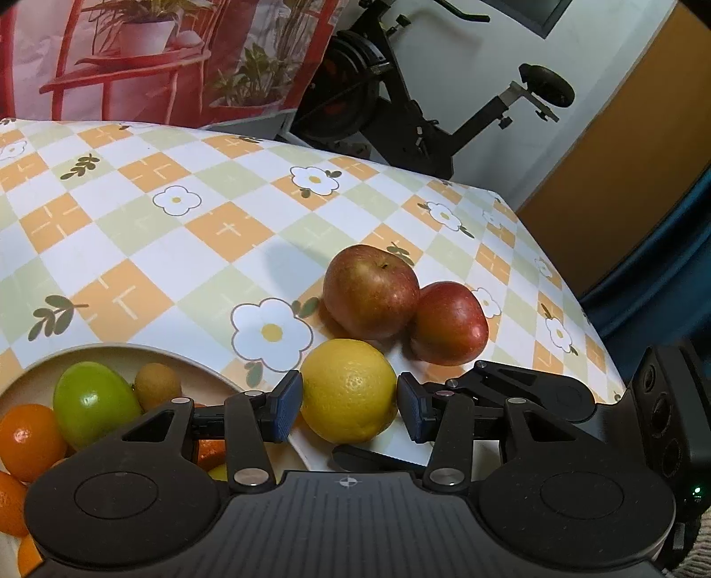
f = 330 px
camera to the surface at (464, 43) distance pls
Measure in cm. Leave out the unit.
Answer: 100.2
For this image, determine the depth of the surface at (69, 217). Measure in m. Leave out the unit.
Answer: 0.191
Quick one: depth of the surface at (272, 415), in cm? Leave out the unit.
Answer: 10.0
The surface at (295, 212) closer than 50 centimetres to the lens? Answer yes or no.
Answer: Yes
